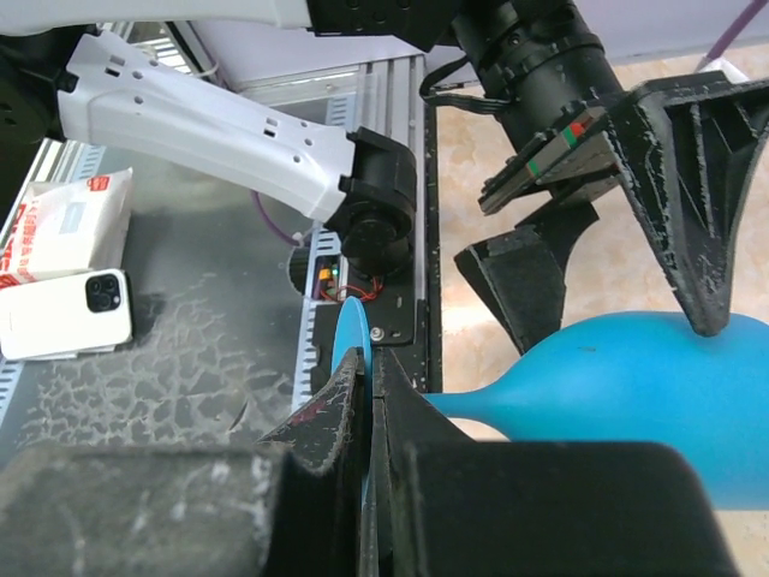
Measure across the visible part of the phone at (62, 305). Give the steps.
Real size ≈ 8.6 cm
Edge pixels: (58, 278), (69, 353)
Apparent size = sqrt((69 - 58)^2 + (353 - 278)^2) = 76 px
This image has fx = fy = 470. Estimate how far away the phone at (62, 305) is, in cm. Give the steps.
Distance from the camera = focal length * real size / apparent size = 470 * 8.6 / 76 = 53.2 cm
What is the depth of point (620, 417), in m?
0.156
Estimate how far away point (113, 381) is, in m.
0.502
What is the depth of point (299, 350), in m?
0.473
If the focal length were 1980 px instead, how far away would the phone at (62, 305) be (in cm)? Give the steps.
Distance from the camera = focal length * real size / apparent size = 1980 * 8.6 / 76 = 224.1 cm
